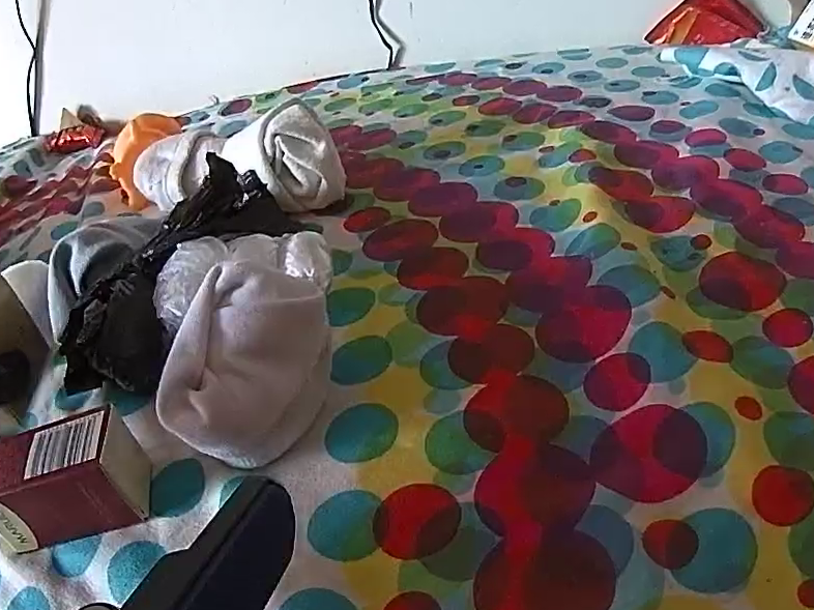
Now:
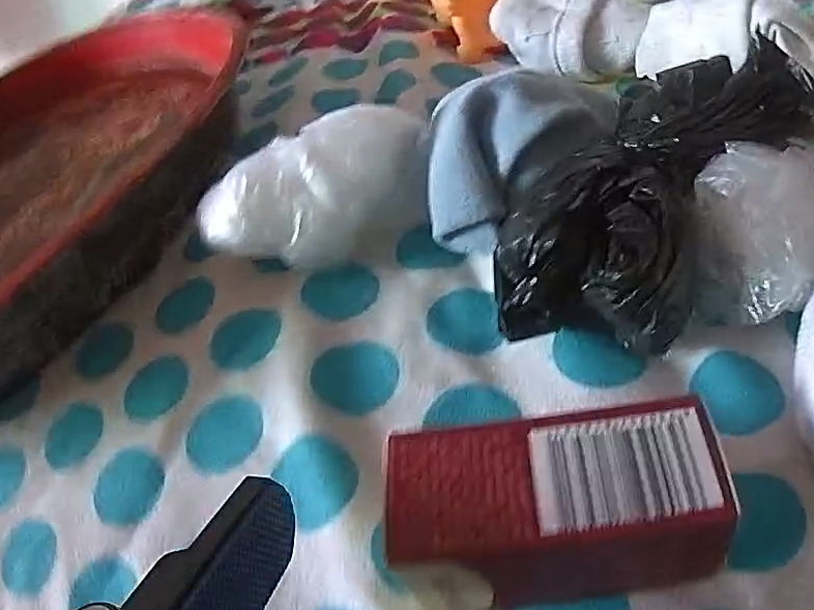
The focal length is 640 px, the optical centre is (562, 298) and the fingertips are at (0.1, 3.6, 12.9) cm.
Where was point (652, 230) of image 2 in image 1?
[103, 312]
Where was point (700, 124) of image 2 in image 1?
[166, 237]
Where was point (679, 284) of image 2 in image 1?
[127, 342]
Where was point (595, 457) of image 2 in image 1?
[54, 441]
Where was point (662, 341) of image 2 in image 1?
[144, 382]
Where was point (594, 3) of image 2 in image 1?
[190, 150]
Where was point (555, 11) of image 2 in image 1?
[166, 162]
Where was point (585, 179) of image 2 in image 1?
[97, 288]
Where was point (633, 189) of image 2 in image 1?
[114, 288]
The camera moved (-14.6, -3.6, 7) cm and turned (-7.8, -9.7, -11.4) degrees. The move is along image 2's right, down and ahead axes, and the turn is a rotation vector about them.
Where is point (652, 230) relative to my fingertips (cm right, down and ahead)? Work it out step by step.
Same point in image 1: (103, 312)
Lens distortion: too large to triangulate
Depth by eye ≈ 13.8 cm
Right of the camera = (x − centre x) × depth / focal length = (652 − 562) × 13.8 / 640 = 1.9 cm
Down from the camera = (y − centre y) × depth / focal length = (230 − 298) × 13.8 / 640 = -1.5 cm
Offset = (right, down, depth) − fingertips = (1.9, -1.5, 13.8) − (0.1, 3.6, 12.9) = (1.8, -5.1, 0.9) cm
Between the fingers? no
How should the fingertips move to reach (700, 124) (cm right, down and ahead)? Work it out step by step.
Same point in image 1: (166, 237)
Lens distortion: too large to triangulate
Depth by eye ≈ 16.6 cm
Right of the camera ≈ 3.7 cm
Down from the camera ≈ -4.7 cm
Offset = (right, down, depth) − fingertips = (3.7, -4.7, 16.6) − (0.1, 3.6, 12.9) = (3.6, -8.3, 3.7) cm
Between the fingers? no
